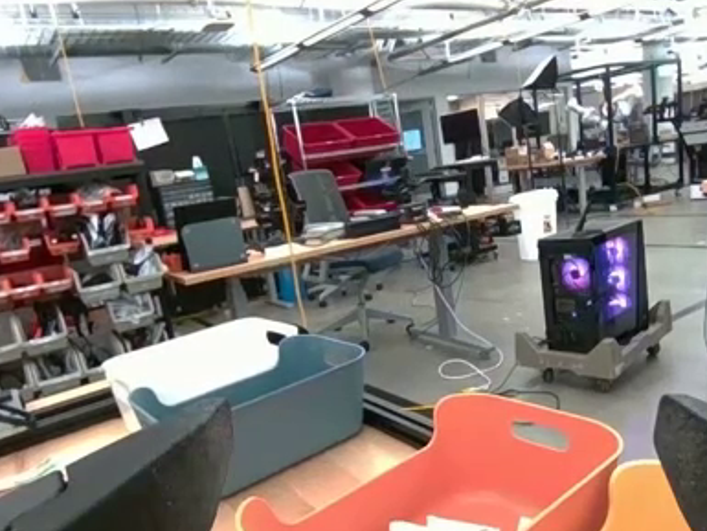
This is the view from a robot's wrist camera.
Teleop check — nudging the hand 600 millimeters forward, would it still be short of the orange bin at column 485, row 478? nope
Which way is the orange bin at column 485, row 478 from the fingertips, left or right, and how far? Roughly is fine. 63 millimeters to the right
how far left or right do the fingers have to go to be in line with the teal bin at column 298, row 403
Roughly is fine. 87 millimeters to the left
How far forward must the end effector still travel before its fingertips draw level with the teal bin at column 298, row 403? Roughly is fine. approx. 367 millimeters
